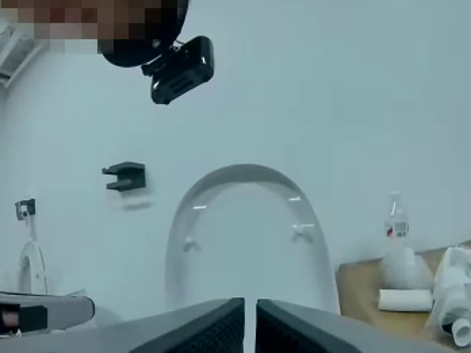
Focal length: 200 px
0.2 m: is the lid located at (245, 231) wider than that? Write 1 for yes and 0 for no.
1
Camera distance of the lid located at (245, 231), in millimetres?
The camera is 457 mm from the lid located at (245, 231).
